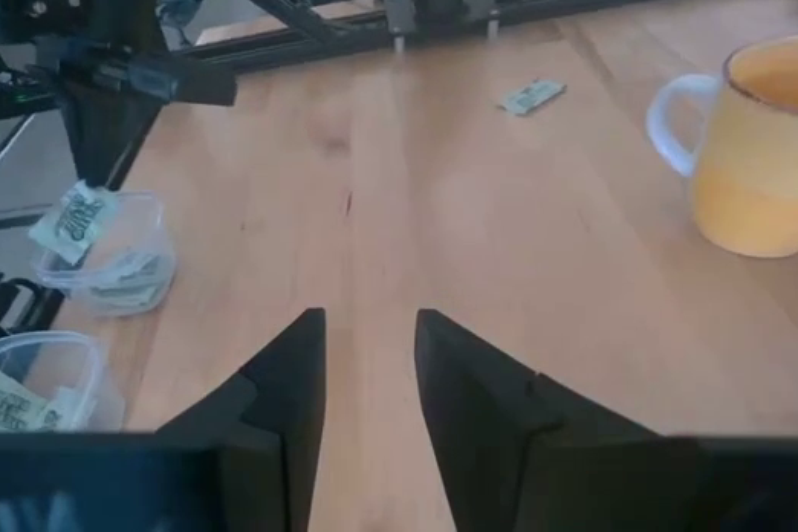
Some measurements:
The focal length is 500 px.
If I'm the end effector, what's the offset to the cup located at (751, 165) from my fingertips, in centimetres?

20.8 cm right; 1.0 cm up; 15.9 cm forward.

